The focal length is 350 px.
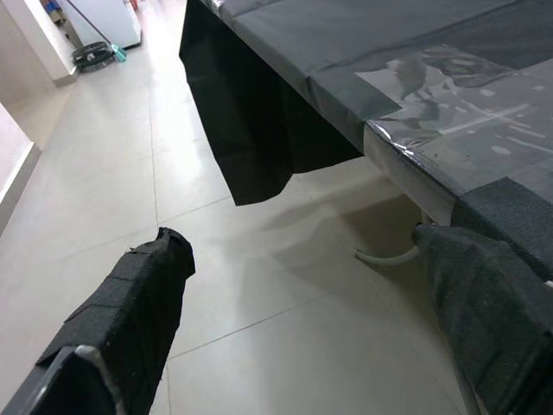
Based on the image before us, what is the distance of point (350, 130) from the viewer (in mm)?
181

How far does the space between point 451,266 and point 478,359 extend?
0.02 m

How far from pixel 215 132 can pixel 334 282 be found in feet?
1.56

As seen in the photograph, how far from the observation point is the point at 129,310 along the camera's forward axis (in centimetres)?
6.6

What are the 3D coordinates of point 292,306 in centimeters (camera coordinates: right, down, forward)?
(2.3, 24.7, 88.9)

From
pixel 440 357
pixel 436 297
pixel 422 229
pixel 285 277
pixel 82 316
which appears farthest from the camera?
pixel 285 277

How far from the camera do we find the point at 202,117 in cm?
76.6

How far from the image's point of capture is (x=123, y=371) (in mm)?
64

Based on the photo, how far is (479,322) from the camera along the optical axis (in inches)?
2.87

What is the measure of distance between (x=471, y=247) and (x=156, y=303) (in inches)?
2.76

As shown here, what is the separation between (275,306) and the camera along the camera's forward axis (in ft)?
2.95

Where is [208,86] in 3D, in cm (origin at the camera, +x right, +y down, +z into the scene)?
(-15.2, -24.5, 71.5)

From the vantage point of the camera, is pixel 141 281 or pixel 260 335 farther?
pixel 260 335

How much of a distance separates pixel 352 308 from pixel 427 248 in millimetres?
800

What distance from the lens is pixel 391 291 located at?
0.87 metres

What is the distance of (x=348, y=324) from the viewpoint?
0.83 m

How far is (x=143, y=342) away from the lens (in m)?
0.07

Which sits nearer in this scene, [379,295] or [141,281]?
[141,281]

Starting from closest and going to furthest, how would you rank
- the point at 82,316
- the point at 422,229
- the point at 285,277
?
the point at 82,316
the point at 422,229
the point at 285,277

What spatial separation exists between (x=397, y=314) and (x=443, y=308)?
804 millimetres

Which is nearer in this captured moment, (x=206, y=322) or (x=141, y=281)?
(x=141, y=281)

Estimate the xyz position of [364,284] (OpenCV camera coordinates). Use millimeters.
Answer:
(204, 194, 894)
